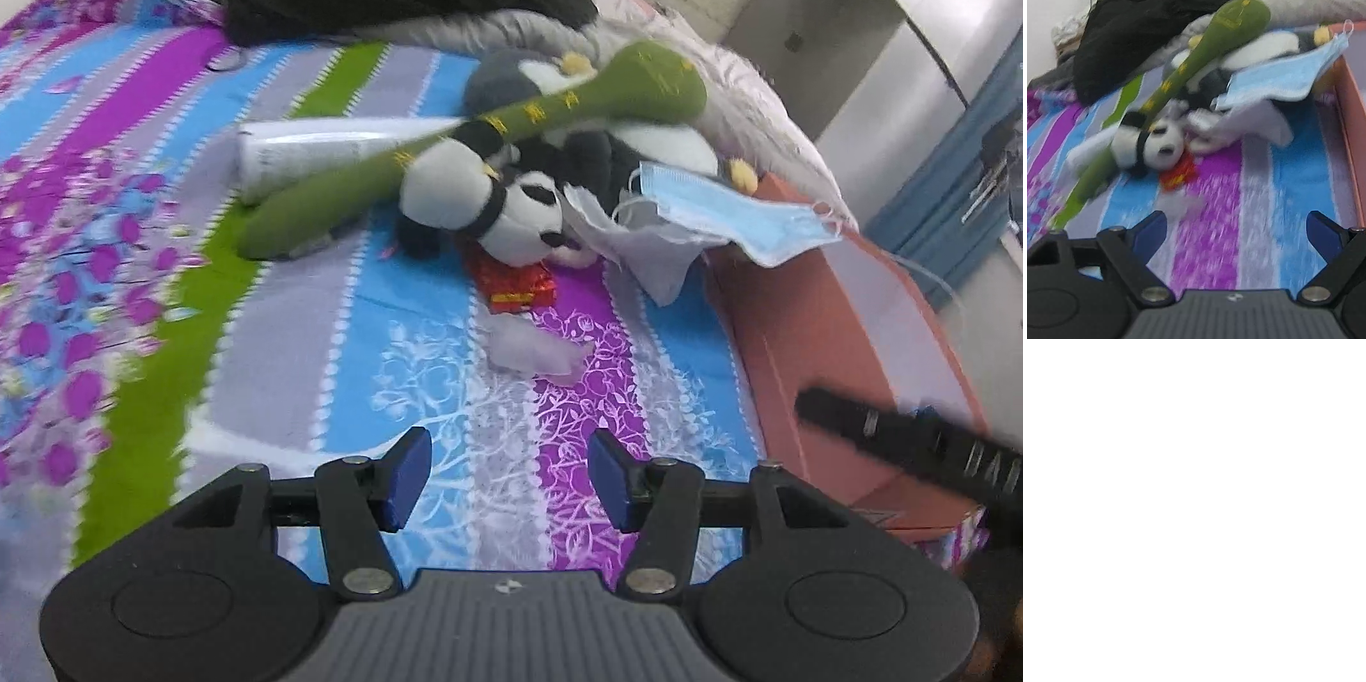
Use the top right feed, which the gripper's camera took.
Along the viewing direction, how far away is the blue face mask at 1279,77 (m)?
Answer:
approximately 0.316 metres
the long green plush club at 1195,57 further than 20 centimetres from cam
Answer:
yes
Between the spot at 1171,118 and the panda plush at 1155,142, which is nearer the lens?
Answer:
the panda plush at 1155,142
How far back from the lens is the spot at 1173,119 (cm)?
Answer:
approximately 44.8 centimetres
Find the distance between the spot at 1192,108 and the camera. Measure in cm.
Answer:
approximately 46.9 centimetres
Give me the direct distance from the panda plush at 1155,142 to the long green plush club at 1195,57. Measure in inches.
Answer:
approximately 6.1 inches
